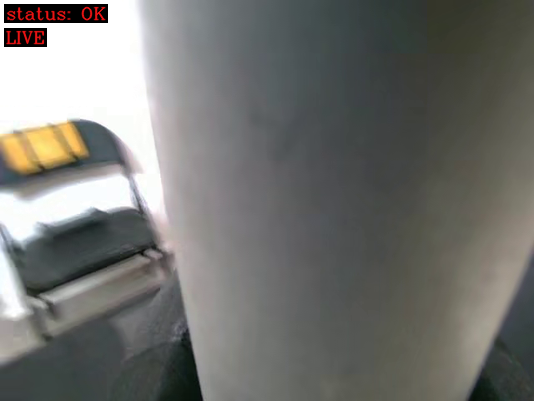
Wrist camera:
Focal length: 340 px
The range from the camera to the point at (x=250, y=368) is 61 mm.
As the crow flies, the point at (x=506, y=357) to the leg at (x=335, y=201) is 52 mm.
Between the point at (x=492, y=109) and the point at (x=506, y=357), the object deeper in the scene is the point at (x=506, y=357).
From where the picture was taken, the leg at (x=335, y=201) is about 43 mm away.
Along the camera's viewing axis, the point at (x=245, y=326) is 56 mm out.
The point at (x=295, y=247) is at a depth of 47 mm.
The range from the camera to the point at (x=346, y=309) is 51 mm.
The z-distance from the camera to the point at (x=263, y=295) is 52 mm.
